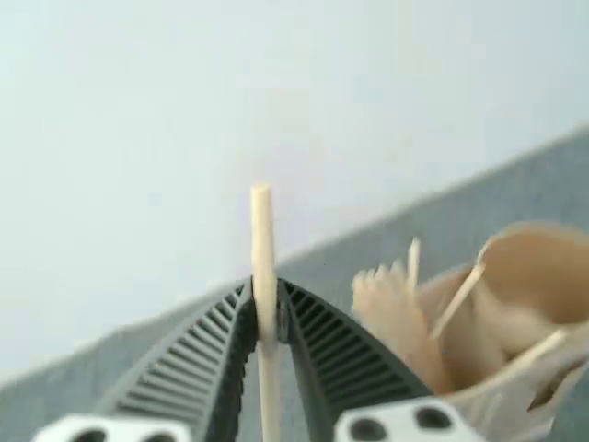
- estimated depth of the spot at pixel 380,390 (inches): 3.1
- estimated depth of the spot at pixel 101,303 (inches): 19.0
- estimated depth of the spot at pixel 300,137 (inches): 17.5
